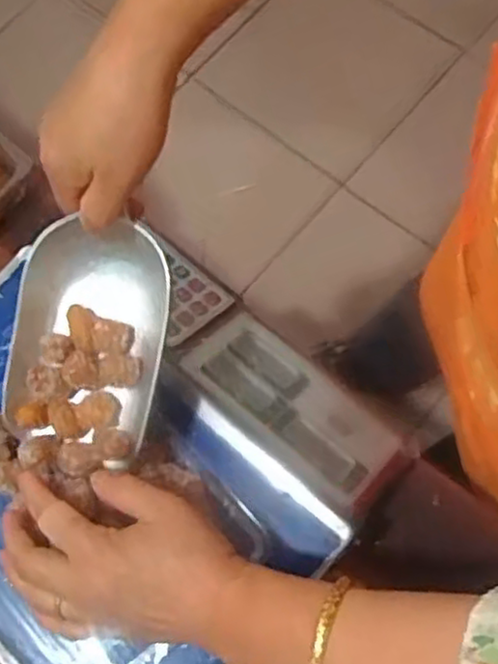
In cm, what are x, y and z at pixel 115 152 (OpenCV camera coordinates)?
(-7.4, -9.7, 39.9)

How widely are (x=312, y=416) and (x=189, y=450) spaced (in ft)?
0.360

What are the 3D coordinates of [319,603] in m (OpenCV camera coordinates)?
(0.035, 0.136, 0.350)

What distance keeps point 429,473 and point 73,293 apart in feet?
1.075

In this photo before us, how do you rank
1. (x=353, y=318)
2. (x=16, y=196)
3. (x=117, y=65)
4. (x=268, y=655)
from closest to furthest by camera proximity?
(x=268, y=655)
(x=117, y=65)
(x=16, y=196)
(x=353, y=318)

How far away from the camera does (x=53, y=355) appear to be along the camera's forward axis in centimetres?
46.4

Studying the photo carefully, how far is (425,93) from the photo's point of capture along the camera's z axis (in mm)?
1533

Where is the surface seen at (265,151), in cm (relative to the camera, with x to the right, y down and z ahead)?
(3.2, -35.6, 146.6)

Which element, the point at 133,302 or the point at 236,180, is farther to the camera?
the point at 236,180

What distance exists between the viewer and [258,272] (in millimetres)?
1367

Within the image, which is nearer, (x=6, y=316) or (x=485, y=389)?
(x=485, y=389)

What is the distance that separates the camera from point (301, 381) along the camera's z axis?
576 millimetres

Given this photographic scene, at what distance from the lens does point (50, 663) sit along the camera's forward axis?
458 mm

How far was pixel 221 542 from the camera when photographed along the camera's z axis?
0.389 m

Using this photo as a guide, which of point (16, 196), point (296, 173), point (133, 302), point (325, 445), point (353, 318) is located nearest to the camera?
point (133, 302)

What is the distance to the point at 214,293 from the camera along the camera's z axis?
0.604 meters

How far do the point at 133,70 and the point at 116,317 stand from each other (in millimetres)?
157

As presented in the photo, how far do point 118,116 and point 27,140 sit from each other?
55.07 inches

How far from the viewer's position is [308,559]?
48.0 cm

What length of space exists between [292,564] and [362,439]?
123 millimetres

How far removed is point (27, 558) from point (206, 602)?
0.376ft

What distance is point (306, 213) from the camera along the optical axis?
1424 millimetres
